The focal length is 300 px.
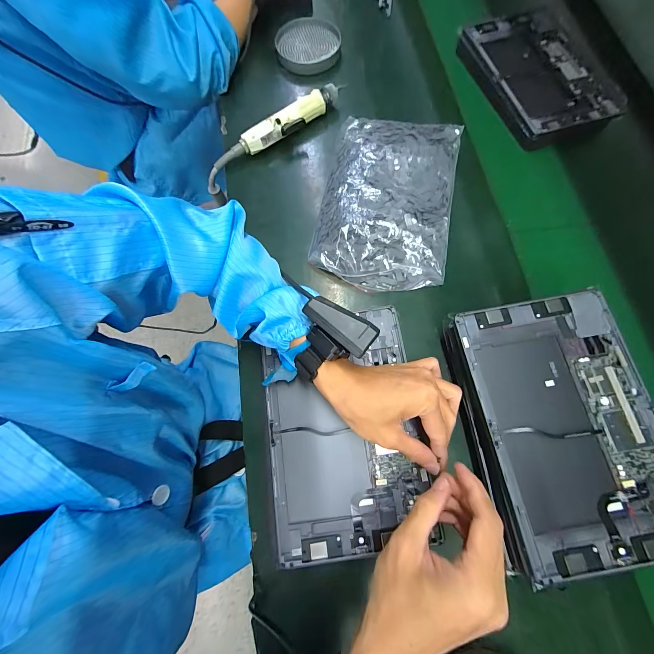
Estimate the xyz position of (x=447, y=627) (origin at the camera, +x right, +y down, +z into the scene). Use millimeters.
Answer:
(79, 197, 195)

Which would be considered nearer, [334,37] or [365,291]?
[365,291]

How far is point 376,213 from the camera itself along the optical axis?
1.322 feet

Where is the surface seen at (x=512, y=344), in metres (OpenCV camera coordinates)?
(0.203, 0.019, 0.324)

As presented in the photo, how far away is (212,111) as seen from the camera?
2.080 ft

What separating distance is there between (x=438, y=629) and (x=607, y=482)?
0.22 meters

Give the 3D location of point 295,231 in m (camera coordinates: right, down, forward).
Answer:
(-0.045, -0.137, 0.428)

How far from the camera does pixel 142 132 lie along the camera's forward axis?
61.0cm

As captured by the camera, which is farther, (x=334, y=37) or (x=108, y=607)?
(x=334, y=37)

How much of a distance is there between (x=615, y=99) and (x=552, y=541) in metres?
0.65

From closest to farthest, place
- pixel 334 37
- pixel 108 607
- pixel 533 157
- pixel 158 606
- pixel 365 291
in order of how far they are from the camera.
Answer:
pixel 108 607 → pixel 158 606 → pixel 365 291 → pixel 533 157 → pixel 334 37

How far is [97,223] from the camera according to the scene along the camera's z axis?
0.722 feet

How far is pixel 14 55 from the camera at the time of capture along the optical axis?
16.82 inches

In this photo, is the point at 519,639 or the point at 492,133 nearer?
the point at 519,639

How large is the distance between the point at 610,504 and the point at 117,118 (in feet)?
3.01

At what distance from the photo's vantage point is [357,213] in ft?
1.33

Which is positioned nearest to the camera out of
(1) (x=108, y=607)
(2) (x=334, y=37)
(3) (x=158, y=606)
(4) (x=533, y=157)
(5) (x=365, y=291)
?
(1) (x=108, y=607)

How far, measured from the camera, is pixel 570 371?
12.36 inches

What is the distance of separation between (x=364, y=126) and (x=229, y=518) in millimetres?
629

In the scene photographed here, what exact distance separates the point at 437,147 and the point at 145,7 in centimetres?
43.5

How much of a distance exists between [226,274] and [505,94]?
1.787ft

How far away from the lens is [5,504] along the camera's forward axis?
0.511 ft

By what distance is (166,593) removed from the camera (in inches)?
11.11
